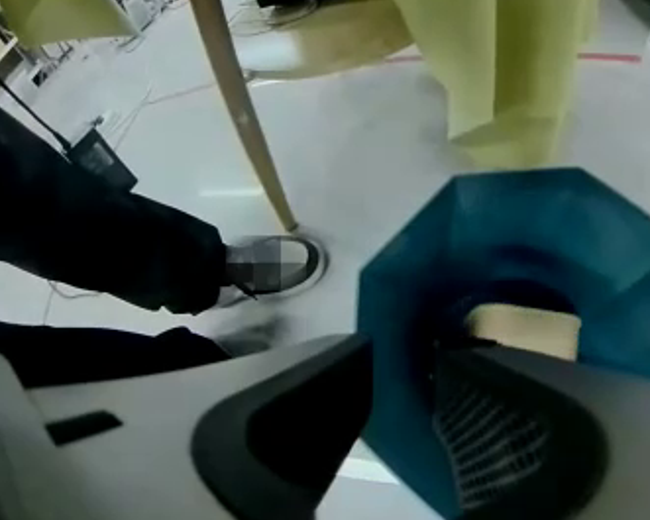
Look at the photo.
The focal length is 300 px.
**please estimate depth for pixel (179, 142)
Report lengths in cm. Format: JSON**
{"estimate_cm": 81.4}

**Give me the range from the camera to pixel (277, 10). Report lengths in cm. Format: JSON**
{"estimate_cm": 38.1}

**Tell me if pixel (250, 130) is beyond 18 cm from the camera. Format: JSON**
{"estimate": true}

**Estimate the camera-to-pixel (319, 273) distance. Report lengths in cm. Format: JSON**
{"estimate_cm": 52.8}

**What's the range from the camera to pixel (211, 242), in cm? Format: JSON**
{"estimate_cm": 48.9}

